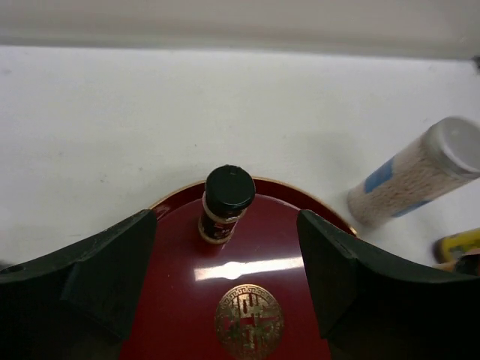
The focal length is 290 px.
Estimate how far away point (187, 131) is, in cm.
37.8
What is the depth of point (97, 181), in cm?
32.8
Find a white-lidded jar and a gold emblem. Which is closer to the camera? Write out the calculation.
White-lidded jar: pixel (440, 161), depth: about 24.9 cm
Gold emblem: pixel (249, 316), depth: about 29.4 cm
Compare the depths: 24.9 < 29.4
Closer: white-lidded jar
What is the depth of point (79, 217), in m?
0.31
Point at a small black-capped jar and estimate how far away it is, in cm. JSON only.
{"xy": [229, 194], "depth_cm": 23.1}
